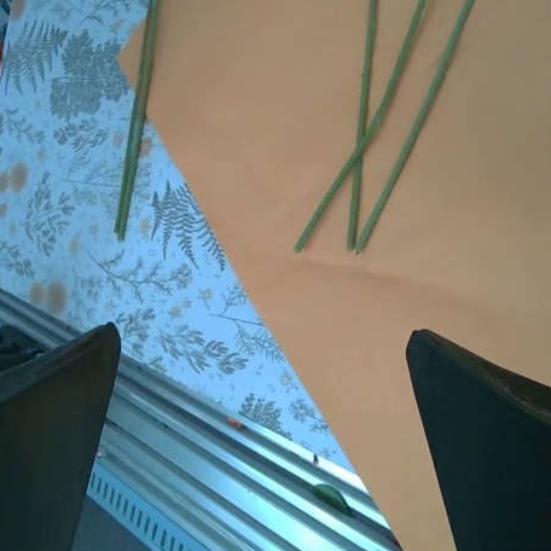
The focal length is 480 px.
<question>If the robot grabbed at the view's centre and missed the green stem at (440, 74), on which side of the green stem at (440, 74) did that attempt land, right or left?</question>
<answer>left</answer>
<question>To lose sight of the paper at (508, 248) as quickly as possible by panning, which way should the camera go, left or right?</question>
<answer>left</answer>
